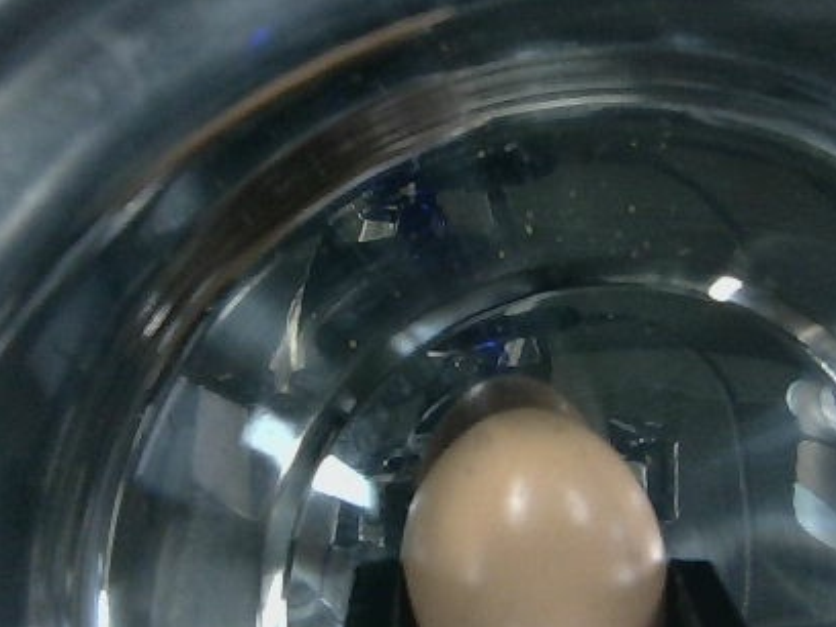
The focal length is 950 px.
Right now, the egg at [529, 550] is 3.0 cm from the gripper tips.
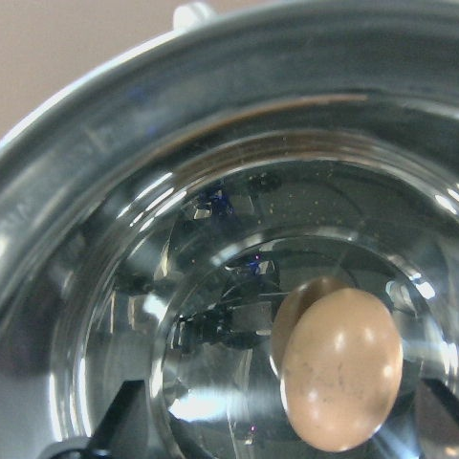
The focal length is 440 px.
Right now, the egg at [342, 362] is 2.8 cm from the gripper tips.
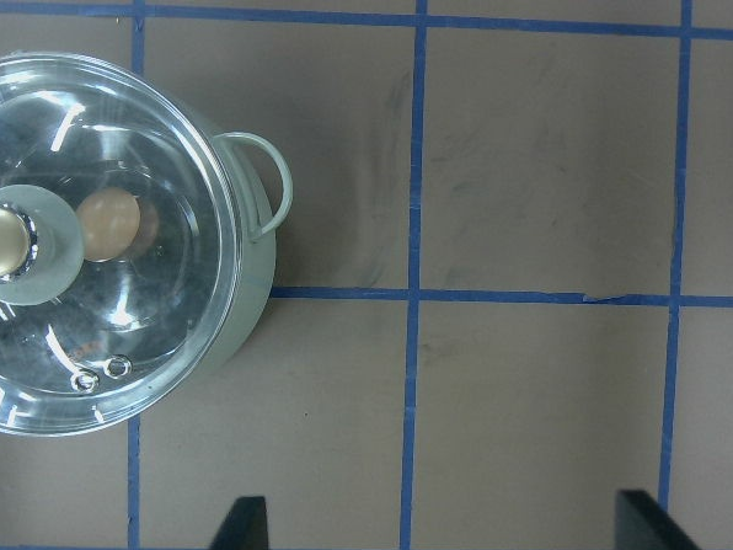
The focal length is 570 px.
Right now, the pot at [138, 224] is 35.3 cm from the gripper tips.
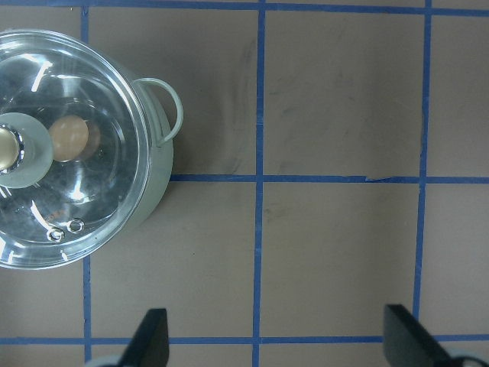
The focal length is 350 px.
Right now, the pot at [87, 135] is 35.3 cm from the gripper tips.
